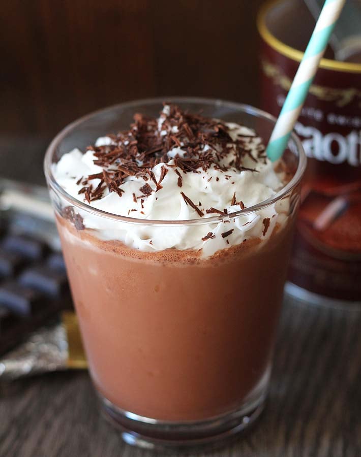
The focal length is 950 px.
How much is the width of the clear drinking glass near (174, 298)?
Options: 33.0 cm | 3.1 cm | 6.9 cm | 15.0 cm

6.9 cm

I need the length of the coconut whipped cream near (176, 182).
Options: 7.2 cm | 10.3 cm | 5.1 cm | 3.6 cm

7.2 cm

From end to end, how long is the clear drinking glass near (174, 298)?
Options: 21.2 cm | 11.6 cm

11.6 cm

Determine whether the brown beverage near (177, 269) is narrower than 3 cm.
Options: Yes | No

No

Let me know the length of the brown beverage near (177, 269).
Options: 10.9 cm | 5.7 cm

10.9 cm

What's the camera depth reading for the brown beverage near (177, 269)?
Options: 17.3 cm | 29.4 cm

29.4 cm

